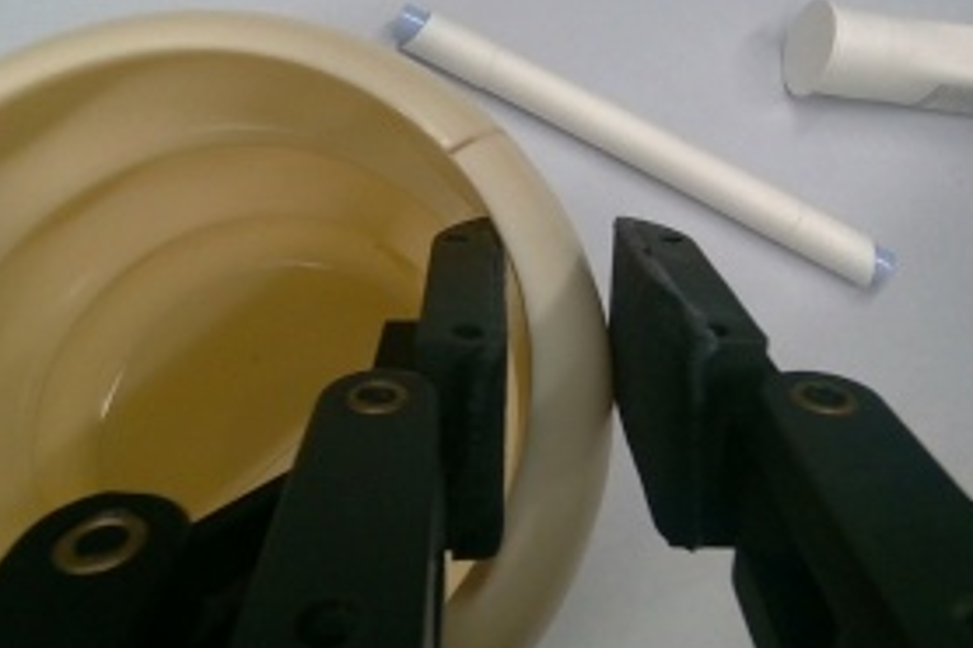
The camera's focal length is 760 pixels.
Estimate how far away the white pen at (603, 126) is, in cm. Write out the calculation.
Actual span: about 14.5 cm
Edges: (397, 19), (888, 273)
Span in the image = sqrt((888 - 397)^2 + (273 - 19)^2) = 553 px
Depth = focal length * actual span / span in the image = 760 * 14.5 / 553 = 19.9 cm
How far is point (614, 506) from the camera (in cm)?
18.0
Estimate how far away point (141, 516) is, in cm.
6.4
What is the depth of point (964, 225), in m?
0.217
